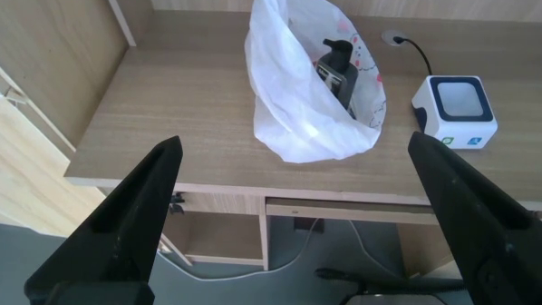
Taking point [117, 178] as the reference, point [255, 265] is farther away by 60.7 cm.
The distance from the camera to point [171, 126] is 52.1 cm.
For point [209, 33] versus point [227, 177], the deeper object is point [209, 33].
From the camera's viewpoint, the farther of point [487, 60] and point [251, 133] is point [487, 60].
